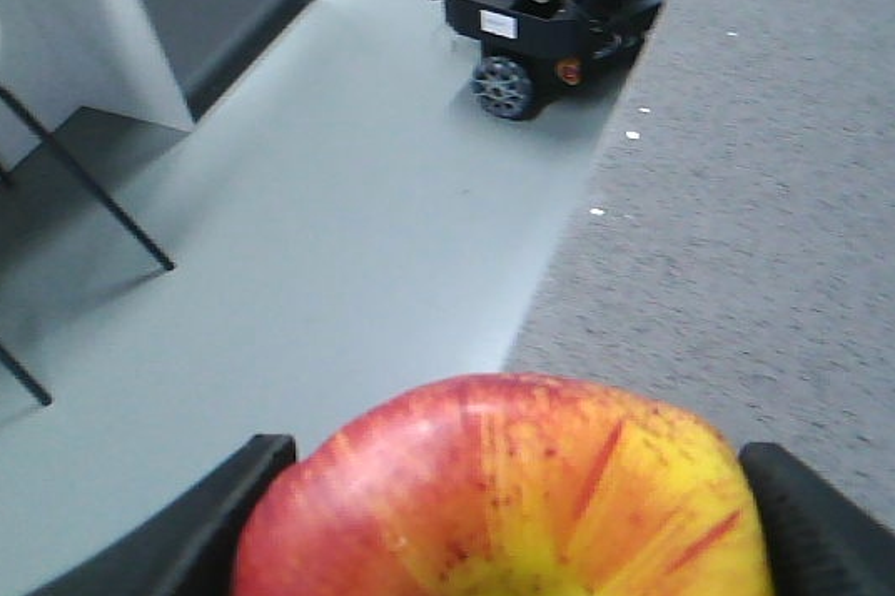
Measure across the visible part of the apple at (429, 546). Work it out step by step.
True span ≈ 5.9 cm
Edge pixels: (239, 546), (763, 546)
Span in pixels = 763 - 239 = 524 px
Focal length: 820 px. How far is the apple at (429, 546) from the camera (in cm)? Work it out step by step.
Distance = focal length * true span / span in pixels = 820 * 5.9 / 524 = 9.2 cm
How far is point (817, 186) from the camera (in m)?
0.585
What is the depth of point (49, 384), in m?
1.515
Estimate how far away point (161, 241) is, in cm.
173.9
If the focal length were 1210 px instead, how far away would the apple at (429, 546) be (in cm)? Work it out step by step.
Distance = focal length * true span / span in pixels = 1210 * 5.9 / 524 = 13.6 cm
